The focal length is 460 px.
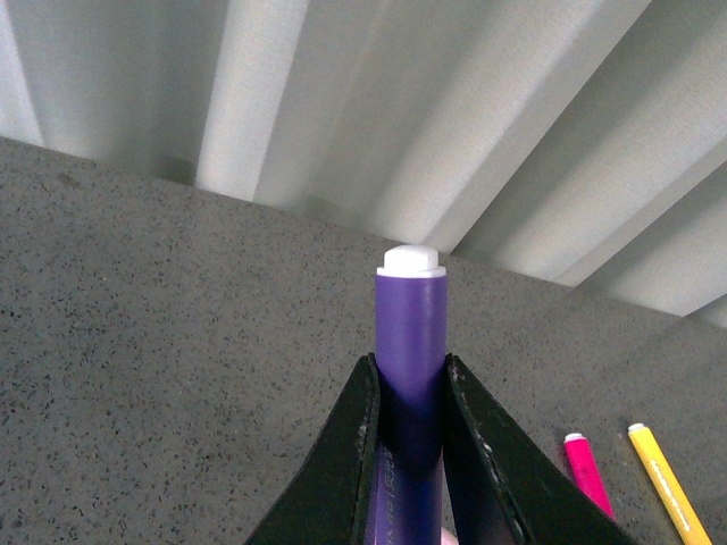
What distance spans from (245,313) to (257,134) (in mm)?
124

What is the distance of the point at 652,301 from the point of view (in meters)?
0.528

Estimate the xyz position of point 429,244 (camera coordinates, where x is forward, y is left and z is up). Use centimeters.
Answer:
(41.4, -6.0, 3.1)

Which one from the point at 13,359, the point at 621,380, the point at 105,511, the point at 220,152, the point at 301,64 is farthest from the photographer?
the point at 621,380

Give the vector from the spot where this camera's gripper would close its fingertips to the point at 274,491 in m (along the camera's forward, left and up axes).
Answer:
(0.128, 0.054, -0.087)

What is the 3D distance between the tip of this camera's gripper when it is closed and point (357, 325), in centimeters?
22.4

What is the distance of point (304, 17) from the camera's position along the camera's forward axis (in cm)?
25.2

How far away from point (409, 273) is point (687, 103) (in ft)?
1.143

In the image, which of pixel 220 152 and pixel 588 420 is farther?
pixel 588 420

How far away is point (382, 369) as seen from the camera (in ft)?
0.296

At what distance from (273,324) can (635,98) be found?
0.318 metres

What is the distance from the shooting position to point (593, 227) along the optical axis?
1.321ft

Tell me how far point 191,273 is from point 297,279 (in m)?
0.073

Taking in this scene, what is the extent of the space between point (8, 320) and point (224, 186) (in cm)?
17.1

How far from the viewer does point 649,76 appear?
33.2 cm

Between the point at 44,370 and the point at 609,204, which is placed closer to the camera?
the point at 44,370

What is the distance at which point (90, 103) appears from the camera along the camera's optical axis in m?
0.300

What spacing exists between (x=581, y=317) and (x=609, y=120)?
0.623 feet

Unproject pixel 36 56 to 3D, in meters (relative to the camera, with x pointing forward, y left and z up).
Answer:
(0.262, 0.191, 0.130)

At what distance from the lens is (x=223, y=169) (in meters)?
0.343

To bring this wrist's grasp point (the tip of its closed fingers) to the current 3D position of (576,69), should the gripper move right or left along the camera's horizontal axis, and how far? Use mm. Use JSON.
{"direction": "right", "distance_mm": 128}

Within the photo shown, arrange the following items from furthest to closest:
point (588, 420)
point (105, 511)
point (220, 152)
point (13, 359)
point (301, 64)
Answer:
point (588, 420), point (220, 152), point (301, 64), point (13, 359), point (105, 511)

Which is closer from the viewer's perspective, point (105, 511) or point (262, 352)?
point (105, 511)

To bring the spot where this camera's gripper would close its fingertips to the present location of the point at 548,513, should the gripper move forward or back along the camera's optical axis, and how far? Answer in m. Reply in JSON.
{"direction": "back", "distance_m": 0.043}

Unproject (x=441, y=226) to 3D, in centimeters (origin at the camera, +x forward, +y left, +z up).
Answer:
(39.5, -6.8, 4.5)

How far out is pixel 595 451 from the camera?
341 mm

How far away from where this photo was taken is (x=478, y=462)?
0.070 m
